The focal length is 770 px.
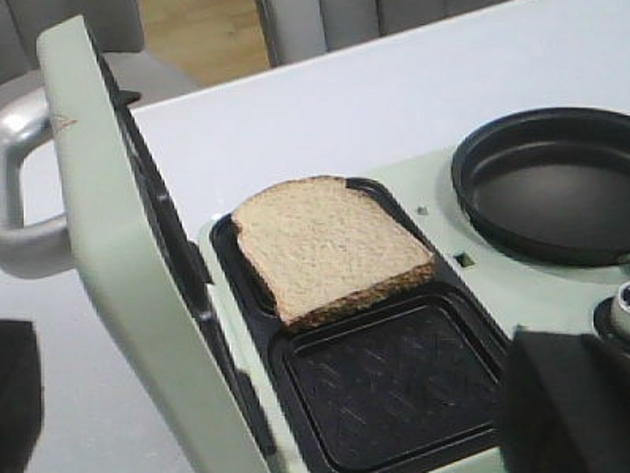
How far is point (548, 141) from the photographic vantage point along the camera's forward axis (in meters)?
0.604

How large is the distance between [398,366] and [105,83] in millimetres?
231

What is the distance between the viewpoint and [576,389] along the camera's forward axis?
94 mm

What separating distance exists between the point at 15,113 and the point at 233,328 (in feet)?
0.612

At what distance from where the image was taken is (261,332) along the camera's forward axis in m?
0.481

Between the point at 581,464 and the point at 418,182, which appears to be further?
the point at 418,182

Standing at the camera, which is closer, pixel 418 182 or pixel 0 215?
pixel 0 215

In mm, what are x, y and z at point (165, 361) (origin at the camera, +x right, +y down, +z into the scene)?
(-55, 46, 287)

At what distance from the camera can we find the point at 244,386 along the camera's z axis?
42.3cm

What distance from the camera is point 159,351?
11.15 inches

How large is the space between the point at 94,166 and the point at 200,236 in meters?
0.251

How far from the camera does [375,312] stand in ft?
1.599

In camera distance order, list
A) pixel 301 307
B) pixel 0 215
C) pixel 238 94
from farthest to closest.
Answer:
pixel 238 94 > pixel 301 307 > pixel 0 215

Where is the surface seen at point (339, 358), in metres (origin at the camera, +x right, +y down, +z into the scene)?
(0.014, 0.072, 0.467)

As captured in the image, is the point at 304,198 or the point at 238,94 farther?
the point at 238,94

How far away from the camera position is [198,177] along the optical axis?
2.346 feet

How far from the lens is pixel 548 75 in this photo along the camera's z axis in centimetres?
80.0

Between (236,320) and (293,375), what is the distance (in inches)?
2.31

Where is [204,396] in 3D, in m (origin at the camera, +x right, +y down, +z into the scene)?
(-0.043, 0.062, 0.304)

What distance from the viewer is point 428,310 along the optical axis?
0.489 m

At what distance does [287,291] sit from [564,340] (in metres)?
0.388

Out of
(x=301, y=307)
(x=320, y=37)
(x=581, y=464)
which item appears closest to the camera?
(x=581, y=464)

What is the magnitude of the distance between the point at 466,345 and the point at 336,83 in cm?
43.3
